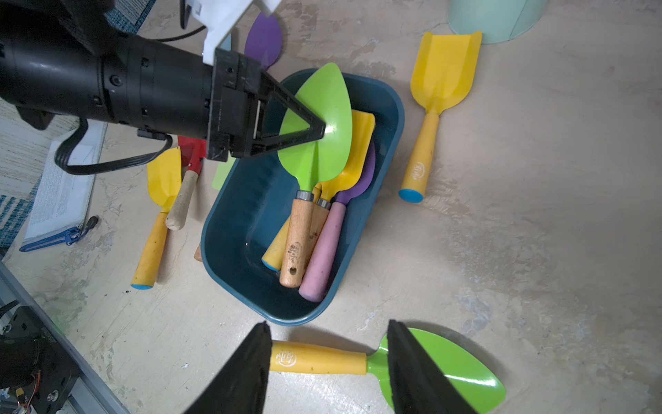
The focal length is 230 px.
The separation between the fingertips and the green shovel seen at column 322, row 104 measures 19.0 cm.
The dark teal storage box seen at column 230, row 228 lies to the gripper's left.
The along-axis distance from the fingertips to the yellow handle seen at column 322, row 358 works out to 8.1 cm.
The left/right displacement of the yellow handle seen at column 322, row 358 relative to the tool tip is 0.6 cm to the left.
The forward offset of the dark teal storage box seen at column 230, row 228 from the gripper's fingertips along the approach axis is 17.8 cm.
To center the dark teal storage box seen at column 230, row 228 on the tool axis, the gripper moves 11.9 cm to the left and 6.3 cm down.
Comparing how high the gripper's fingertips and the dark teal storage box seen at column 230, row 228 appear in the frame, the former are lower.
